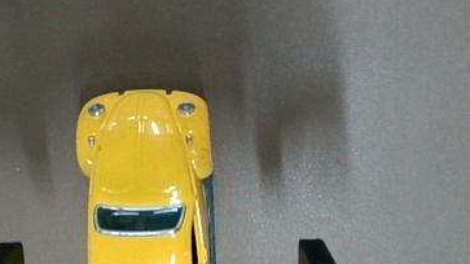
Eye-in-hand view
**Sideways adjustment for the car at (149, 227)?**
Left 0.4 centimeters

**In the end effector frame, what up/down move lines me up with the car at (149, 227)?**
Up 1.2 centimeters

